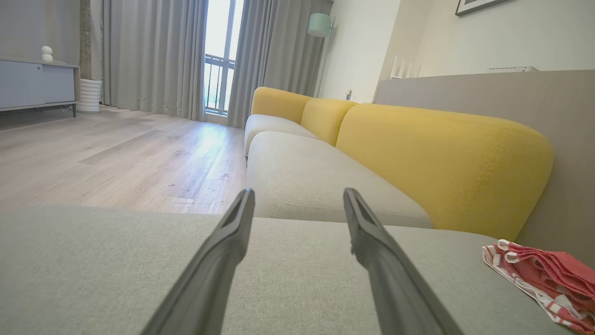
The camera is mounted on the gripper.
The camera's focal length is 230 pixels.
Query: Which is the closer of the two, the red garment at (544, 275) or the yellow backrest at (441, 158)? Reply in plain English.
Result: Of the two, the red garment at (544, 275) and the yellow backrest at (441, 158), the one nearest the camera is the red garment.
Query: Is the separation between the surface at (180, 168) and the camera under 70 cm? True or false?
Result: false
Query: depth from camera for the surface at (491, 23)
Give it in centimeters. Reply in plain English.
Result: From where the picture was taken, the surface at (491, 23) is about 122.8 cm away.
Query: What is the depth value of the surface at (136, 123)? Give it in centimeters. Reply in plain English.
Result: From the lens, the surface at (136, 123) is about 242.4 cm away.
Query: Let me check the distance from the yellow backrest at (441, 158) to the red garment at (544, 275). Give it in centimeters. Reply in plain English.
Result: From the yellow backrest at (441, 158) to the red garment at (544, 275) it is 50.5 cm.
